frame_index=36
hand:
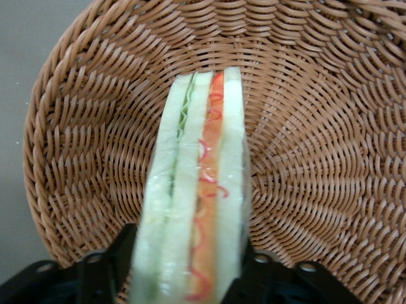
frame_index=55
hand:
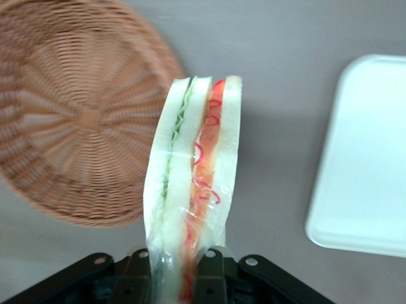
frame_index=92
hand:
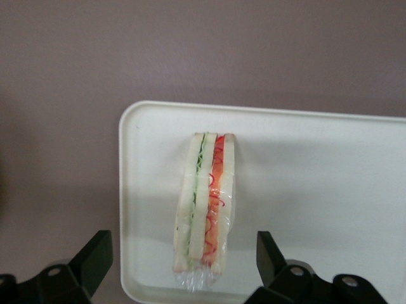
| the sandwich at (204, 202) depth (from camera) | 22 centimetres |
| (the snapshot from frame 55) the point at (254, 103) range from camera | 32 centimetres |
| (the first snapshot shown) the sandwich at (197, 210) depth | 12 centimetres |
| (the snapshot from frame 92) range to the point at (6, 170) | 31 centimetres |
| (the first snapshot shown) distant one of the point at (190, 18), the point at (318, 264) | the point at (190, 18) |
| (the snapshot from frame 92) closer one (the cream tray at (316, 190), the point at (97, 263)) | the point at (97, 263) |
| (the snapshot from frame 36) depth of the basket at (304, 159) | 20 centimetres |
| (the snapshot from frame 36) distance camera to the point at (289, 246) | 22 centimetres |
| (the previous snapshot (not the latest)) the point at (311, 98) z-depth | 31 centimetres |
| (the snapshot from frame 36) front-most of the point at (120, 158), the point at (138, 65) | the point at (138, 65) |
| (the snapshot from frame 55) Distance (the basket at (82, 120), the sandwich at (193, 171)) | 28 centimetres |
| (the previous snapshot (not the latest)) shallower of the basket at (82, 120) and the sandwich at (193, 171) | the sandwich |
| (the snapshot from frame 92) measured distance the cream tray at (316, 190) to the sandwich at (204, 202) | 15 centimetres |
